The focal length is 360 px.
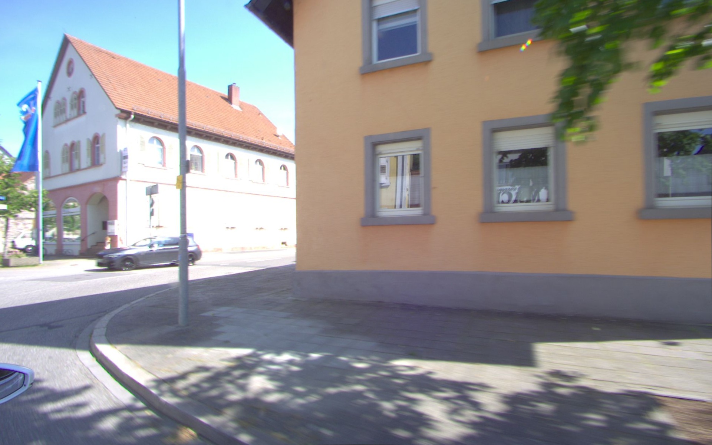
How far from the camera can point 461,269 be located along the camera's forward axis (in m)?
6.31

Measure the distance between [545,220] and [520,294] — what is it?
48.3 inches

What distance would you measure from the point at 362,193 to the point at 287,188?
2706cm

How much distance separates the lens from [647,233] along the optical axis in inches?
212

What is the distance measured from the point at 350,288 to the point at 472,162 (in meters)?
3.14

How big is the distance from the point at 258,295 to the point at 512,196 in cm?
535

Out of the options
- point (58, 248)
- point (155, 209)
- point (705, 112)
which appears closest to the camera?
point (705, 112)

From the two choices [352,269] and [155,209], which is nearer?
[352,269]

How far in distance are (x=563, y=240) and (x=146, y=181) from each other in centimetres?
2377

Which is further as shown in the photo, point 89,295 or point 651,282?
point 89,295

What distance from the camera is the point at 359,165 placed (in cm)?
703

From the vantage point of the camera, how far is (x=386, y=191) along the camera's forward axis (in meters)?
7.11

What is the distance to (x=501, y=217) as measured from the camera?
6034 mm

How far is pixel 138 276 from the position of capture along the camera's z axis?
1280 centimetres

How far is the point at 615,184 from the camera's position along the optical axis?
5.51 metres

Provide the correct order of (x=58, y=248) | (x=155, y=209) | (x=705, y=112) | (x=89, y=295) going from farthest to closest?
(x=58, y=248)
(x=155, y=209)
(x=89, y=295)
(x=705, y=112)

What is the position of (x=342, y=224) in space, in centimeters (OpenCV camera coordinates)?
(-29, -9, 716)

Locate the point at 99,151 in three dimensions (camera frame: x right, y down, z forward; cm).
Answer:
(-1641, -476, 2328)

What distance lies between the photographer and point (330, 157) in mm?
7247

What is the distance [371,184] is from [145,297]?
5.55 meters

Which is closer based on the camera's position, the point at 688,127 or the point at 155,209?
the point at 688,127

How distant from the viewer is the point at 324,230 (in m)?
7.28

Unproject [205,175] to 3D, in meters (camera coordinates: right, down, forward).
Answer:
(-10.82, -3.70, 26.13)
